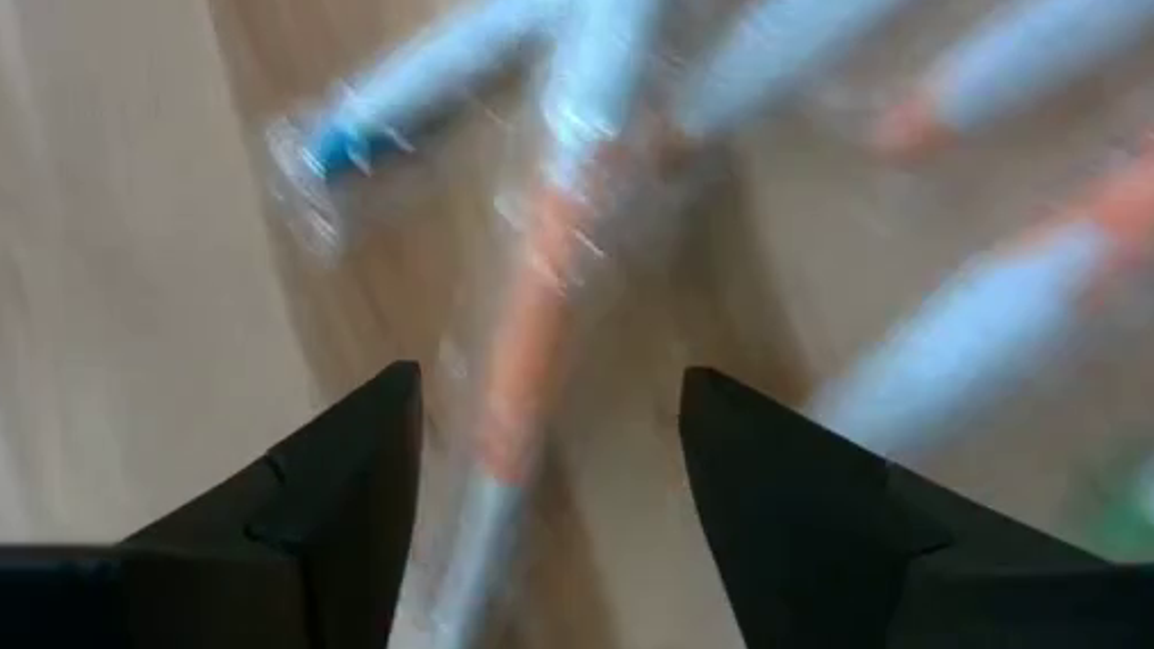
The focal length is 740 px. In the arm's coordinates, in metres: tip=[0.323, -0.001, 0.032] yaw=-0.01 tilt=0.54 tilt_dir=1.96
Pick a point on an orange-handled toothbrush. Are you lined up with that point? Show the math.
Orange-handled toothbrush: pixel (520, 360)
Where the gripper would land: (576, 410)
Offset right in the picture: about -0.009 m
Offset up in the picture: about 0.009 m
Picture right, in the arm's axes = (cos(yaw), sin(yaw)) = (cos(-0.01), sin(-0.01)) = (1.000, -0.010)
Picture up, in the arm's axes = (-sin(yaw), cos(yaw)) = (0.010, 1.000)
Move = offset right * picture right + offset up * picture up = -0.009 * (1.000, -0.010) + 0.009 * (0.010, 1.000) = (-0.009, 0.009) m
Goal = tip + move = (0.323, -0.001) + (-0.009, 0.009) = (0.314, 0.008) m
Distance to move = sqrt((-0.009)^2 + 0.009^2) = 0.013 m
Lined up (within 0.02 m)? 0.013 < 0.02, so yes
